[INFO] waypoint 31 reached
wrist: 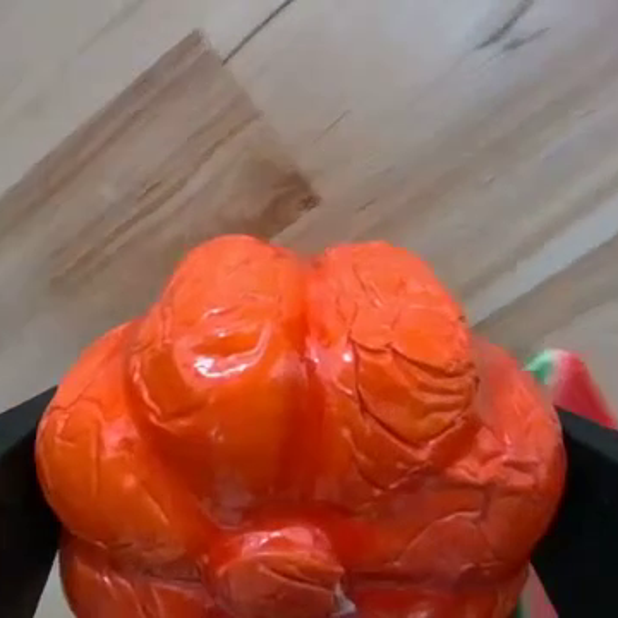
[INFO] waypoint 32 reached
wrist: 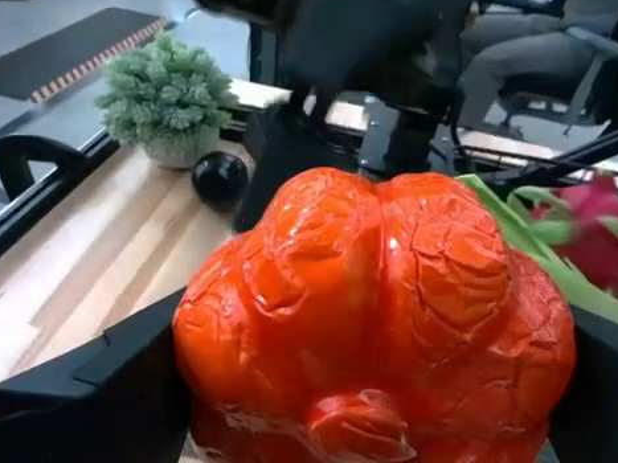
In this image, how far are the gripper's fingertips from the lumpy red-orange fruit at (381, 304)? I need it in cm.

4.1 cm.

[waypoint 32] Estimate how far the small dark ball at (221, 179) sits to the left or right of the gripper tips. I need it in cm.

Left by 12.5 cm.

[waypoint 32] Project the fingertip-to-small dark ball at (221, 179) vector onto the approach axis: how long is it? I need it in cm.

34.5 cm.

